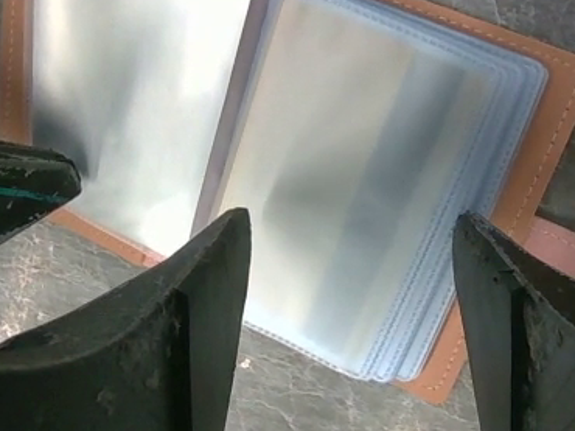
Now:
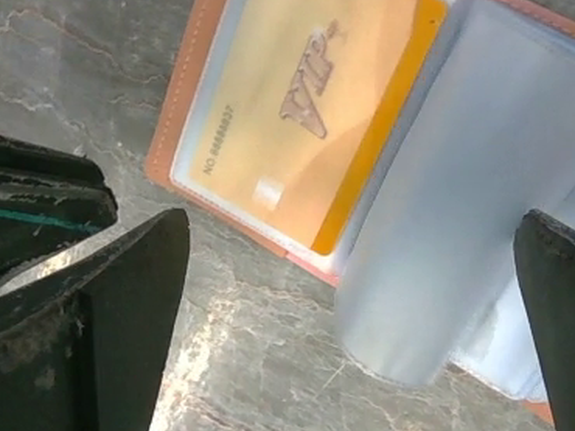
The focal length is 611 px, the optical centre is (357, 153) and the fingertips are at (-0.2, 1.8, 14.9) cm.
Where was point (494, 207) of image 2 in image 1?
[342, 186]
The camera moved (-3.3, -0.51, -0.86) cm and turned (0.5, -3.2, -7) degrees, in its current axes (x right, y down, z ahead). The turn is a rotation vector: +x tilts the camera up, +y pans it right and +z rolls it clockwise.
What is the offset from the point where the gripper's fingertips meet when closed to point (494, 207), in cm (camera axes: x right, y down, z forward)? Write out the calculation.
Match in image 1: (342, 186)
Lens distortion: small
Without the rotation = (342, 186) rotated by (-0.5, 3.2, 7) degrees = (372, 191)
Shift in x = 372 − 494 = -122 px
Pixels from centre = 372 − 357 = 15 px
Depth = (focal length × move right − pixels from centre × move ahead) / shift = (611 × (-3.3) − 15 × (-0.86)) / (-122) = (-2016.3 − (-12.9)) / (-122) = -2003.4 / (-122) = 16.4 cm
Right of the camera = (x − centre x) × depth / focal length = (494 − 357) × 16.4 / 611 = 3.7 cm
Down from the camera = (y − centre y) × depth / focal length = (207 − 153) × 16.4 / 611 = 1.4 cm
From the fingertips = (right, down, depth) − fingertips = (3.7, 1.4, 16.4) − (-0.2, 1.8, 14.9) = (3.9, -0.4, 1.5) cm
Between the fingers? maybe
